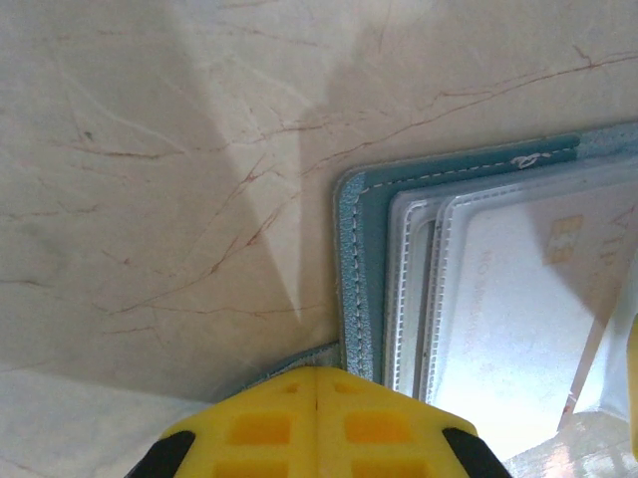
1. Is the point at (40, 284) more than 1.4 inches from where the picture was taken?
yes
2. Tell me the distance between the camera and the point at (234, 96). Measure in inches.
Around 2.4 inches.
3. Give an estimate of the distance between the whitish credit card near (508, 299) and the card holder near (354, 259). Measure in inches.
I'd say 1.6 inches.
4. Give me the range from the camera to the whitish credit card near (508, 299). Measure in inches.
Maybe 3.5 inches.
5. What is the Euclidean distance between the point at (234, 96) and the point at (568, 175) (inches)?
They're about 2.8 inches apart.
